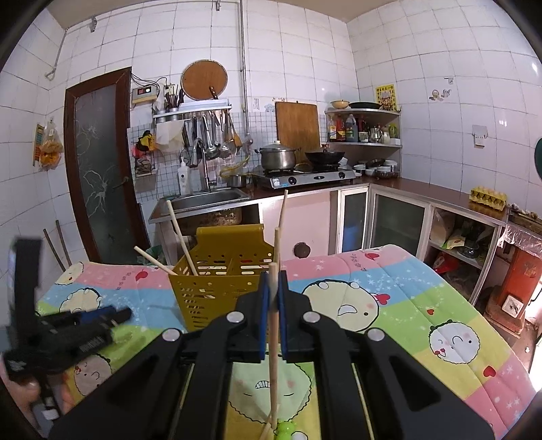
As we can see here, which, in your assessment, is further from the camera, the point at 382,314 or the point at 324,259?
the point at 324,259

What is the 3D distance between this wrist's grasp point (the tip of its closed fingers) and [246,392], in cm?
19.5

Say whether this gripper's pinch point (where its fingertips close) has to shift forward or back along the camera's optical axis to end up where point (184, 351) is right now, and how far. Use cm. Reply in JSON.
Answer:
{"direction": "back", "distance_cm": 7.1}

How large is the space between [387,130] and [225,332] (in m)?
2.122

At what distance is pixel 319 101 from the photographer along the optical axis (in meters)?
1.744

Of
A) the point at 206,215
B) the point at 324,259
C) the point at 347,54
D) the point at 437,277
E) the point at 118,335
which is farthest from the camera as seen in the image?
the point at 347,54

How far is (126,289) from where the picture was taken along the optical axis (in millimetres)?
392

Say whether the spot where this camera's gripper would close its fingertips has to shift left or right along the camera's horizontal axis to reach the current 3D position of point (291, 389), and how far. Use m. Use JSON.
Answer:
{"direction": "right", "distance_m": 0.024}

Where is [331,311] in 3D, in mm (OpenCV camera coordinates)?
(103, 154, 328)

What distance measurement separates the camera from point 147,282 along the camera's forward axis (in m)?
0.421

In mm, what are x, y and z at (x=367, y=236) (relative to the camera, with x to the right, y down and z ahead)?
(798, 120, 1608)

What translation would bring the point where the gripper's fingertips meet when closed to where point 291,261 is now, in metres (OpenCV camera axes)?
(0.046, 0.058, 0.366)

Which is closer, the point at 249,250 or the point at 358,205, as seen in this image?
the point at 249,250

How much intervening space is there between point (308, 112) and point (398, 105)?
3.015ft

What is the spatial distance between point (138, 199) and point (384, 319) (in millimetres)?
1676

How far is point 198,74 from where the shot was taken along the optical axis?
1.246 metres

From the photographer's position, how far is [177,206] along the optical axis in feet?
3.863

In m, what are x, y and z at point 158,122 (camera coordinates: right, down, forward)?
(-0.802, -0.703, 1.191)

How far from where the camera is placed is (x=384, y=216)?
1.432 meters

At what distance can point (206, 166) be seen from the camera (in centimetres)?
144.9

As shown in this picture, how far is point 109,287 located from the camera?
393 mm

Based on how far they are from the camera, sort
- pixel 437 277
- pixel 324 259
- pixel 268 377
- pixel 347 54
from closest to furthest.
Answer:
1. pixel 268 377
2. pixel 437 277
3. pixel 324 259
4. pixel 347 54

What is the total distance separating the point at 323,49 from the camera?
1578 mm

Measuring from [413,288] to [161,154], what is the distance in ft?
5.397

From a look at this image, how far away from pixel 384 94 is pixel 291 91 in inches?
38.48

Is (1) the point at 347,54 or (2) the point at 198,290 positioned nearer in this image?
(2) the point at 198,290

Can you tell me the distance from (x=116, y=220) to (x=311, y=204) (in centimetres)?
153.8
